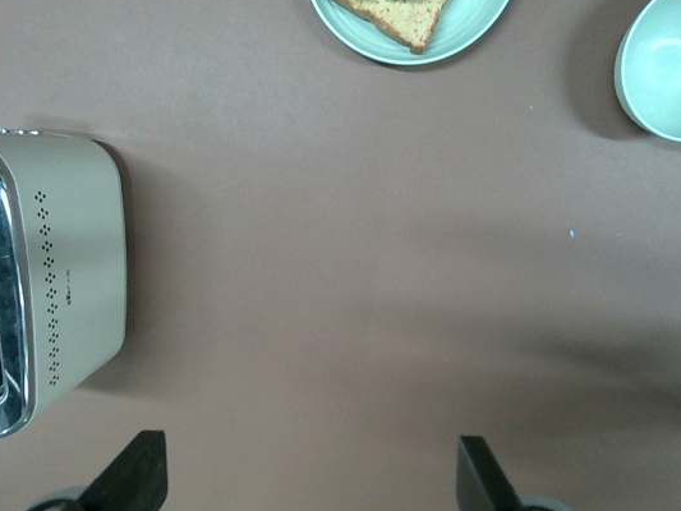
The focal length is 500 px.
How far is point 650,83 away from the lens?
1.524ft

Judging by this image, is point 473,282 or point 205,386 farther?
point 205,386

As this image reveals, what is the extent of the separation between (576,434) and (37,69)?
0.706 m

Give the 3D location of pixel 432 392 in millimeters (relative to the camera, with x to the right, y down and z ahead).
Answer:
(105, 156, 556)

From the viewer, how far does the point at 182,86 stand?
1.668 feet

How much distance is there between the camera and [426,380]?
21.80 inches

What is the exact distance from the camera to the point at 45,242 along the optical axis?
0.396 metres

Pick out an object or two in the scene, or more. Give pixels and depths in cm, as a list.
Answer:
- toaster (19, 298): 37.5 cm

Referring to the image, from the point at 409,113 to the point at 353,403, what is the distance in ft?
1.064

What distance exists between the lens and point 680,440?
1.793 ft

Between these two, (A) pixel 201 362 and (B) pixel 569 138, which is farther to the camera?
(A) pixel 201 362

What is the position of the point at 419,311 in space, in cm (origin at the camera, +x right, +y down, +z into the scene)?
(8.6, 6.1, 53.8)

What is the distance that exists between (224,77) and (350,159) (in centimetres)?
15.1

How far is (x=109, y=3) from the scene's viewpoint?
49.7cm

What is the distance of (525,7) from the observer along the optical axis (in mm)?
470

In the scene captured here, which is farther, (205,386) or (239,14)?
(205,386)

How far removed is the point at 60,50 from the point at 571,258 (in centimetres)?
56.7

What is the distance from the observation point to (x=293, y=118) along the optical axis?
0.507m
